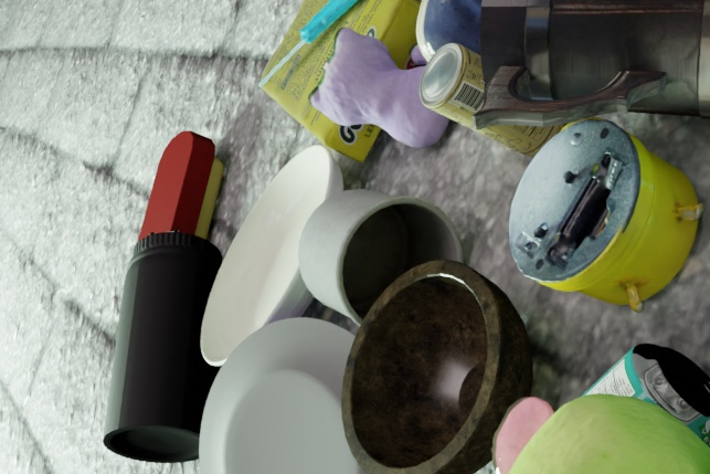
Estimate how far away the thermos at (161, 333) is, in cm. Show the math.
Edge pixels: (179, 231), (151, 462)
True size across the line of sight ≈ 19.6 cm
Apparent size = √((179 − 151)² + (462 − 231)²) = 233 px
Focal length ≈ 1010 px
Distance from the camera = focal length × true size ÷ apparent size = 1010 × 19.6 ÷ 233 = 85.0 cm
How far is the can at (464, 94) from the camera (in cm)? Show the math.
Edge pixels: (425, 65), (555, 134)
True size across the line of sight ≈ 8.3 cm
Apparent size = √((555 − 425)² + (134 − 65)²) = 147 px
Distance from the camera = focal length × true size ÷ apparent size = 1010 × 8.3 ÷ 147 = 57.0 cm
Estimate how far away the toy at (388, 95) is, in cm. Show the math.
Edge pixels: (324, 70), (449, 121)
True size across the line of sight ≈ 9.1 cm
Apparent size = √((449 − 324)² + (121 − 70)²) = 135 px
Distance from the camera = focal length × true size ÷ apparent size = 1010 × 9.1 ÷ 135 = 68.1 cm
